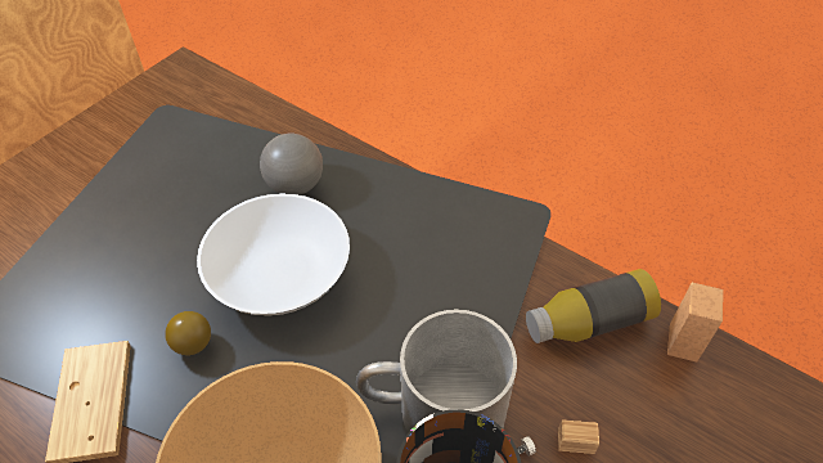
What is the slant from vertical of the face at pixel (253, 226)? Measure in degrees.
45

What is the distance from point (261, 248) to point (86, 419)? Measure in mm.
224

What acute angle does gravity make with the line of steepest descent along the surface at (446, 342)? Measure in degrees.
0

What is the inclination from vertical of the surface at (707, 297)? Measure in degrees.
90

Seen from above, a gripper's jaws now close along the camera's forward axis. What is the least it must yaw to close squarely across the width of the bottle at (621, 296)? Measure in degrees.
18

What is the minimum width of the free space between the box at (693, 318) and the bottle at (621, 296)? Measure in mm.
15

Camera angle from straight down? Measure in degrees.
39

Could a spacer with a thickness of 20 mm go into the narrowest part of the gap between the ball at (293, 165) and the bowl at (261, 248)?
No.

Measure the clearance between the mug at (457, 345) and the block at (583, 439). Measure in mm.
45

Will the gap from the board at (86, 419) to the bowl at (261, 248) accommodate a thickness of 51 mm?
Yes.

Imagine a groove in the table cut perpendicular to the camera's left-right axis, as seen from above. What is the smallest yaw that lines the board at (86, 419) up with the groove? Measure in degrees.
9

